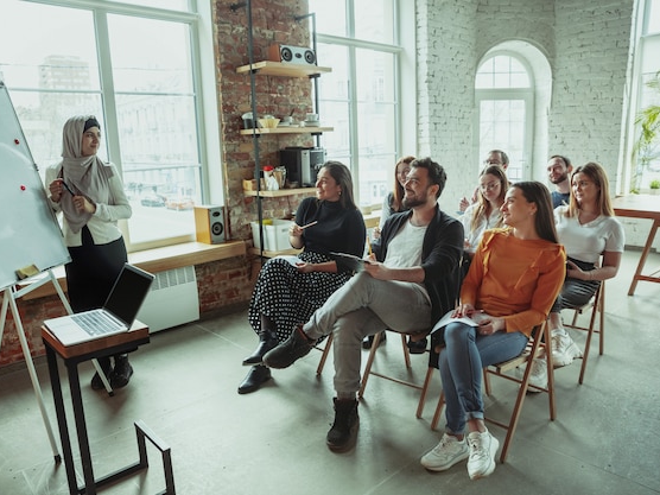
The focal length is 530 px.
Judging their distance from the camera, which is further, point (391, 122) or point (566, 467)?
point (391, 122)

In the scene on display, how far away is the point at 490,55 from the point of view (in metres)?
6.83

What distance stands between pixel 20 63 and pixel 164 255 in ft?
5.35

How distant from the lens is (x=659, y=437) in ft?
8.22

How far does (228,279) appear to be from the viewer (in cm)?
460

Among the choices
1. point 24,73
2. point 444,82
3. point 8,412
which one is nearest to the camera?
point 8,412

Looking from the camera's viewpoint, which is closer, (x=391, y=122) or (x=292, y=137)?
(x=292, y=137)

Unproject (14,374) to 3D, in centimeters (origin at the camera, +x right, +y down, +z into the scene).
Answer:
(-206, 83, 346)

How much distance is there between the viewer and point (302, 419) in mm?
2790

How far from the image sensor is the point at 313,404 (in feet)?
9.69

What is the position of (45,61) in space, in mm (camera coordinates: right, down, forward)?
(-1991, -1305, 3706)

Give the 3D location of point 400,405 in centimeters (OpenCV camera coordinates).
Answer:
(39, 86, 290)

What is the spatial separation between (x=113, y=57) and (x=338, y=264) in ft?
8.00

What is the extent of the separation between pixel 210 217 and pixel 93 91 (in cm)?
127

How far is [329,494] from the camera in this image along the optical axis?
7.14 feet

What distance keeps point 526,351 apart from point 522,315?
0.24 m

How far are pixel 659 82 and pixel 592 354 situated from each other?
4.49m

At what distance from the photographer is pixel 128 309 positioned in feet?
6.68

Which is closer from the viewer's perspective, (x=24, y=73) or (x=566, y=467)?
(x=566, y=467)

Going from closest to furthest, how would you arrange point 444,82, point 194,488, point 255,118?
point 194,488 → point 255,118 → point 444,82

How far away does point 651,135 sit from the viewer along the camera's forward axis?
6303 millimetres

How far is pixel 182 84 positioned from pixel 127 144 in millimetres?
718

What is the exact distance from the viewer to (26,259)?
2.48 metres
